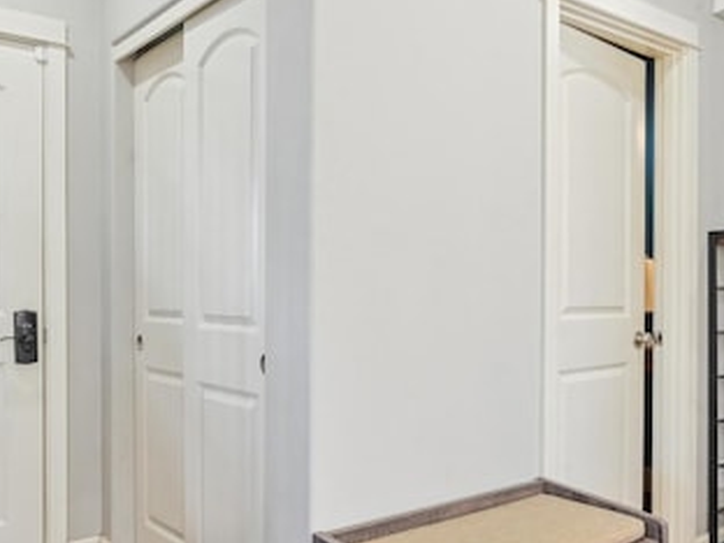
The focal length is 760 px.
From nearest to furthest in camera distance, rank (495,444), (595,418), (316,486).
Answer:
1. (316,486)
2. (495,444)
3. (595,418)

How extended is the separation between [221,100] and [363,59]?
2.18 ft

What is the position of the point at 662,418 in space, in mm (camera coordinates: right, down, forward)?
(1193, 585, 2921)

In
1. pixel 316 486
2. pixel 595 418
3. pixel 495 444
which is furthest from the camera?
pixel 595 418

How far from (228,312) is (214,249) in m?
0.23

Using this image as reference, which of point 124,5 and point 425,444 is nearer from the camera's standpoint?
point 425,444

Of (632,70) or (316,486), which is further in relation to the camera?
(632,70)

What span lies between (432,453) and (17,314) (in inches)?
69.7

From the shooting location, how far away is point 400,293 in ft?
6.79

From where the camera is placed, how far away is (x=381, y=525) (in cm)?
197

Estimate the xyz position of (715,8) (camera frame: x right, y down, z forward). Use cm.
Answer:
(147, -109, 311)

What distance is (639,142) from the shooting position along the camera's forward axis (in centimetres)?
300

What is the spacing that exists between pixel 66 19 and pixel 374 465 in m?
2.25

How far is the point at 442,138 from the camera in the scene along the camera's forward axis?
218 cm

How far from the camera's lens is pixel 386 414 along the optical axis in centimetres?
203

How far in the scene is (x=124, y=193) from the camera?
3.15m

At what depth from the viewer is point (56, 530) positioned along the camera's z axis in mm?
3023

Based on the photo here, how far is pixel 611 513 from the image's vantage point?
7.00ft

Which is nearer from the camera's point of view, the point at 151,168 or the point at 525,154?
the point at 525,154

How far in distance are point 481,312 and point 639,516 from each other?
2.43 feet

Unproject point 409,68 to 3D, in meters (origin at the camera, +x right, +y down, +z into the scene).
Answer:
(0.13, -0.56, 2.11)

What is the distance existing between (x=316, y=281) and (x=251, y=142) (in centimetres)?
63

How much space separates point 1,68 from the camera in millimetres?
2974
